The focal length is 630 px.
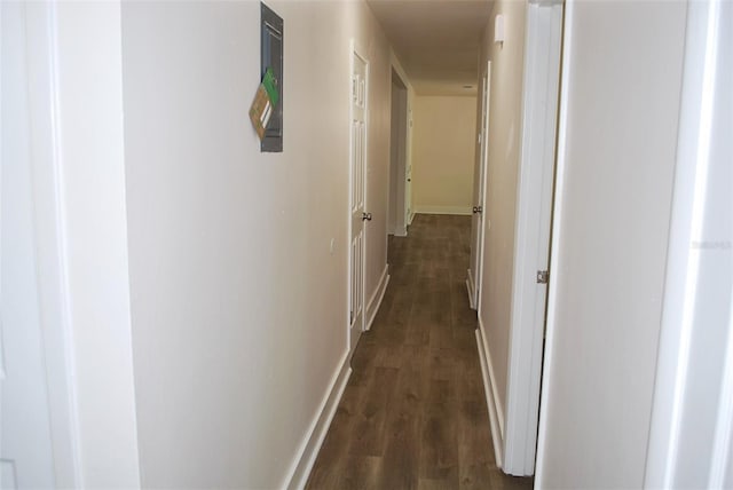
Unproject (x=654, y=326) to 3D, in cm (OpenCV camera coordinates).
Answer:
(49, 14, 107)

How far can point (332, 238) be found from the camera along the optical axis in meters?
3.36

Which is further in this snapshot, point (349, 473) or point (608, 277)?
point (349, 473)

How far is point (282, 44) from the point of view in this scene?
2.21 meters

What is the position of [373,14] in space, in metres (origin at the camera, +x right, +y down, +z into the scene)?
(0.06, -1.75, 4.79)

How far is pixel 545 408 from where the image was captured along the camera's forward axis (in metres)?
1.97

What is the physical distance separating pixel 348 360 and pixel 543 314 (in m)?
1.67

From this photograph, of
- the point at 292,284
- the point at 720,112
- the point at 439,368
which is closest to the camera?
the point at 720,112

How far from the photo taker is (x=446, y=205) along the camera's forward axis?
13.2m

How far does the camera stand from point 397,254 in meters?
8.52

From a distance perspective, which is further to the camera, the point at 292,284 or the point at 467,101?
the point at 467,101

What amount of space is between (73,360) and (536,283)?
197cm

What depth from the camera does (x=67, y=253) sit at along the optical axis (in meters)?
1.19

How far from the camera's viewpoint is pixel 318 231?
300 centimetres

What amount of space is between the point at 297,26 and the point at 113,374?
166 cm

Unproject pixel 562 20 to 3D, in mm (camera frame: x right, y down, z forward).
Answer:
(788, -903, 2527)

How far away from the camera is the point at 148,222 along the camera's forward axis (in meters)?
1.27

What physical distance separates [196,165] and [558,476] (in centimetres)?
131

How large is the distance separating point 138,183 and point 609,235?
3.19 ft

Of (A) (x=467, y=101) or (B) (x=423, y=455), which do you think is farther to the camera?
(A) (x=467, y=101)

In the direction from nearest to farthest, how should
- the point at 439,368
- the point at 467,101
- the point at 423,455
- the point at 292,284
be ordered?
the point at 292,284
the point at 423,455
the point at 439,368
the point at 467,101

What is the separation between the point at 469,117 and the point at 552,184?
33.7ft

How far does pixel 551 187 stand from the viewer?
8.64ft
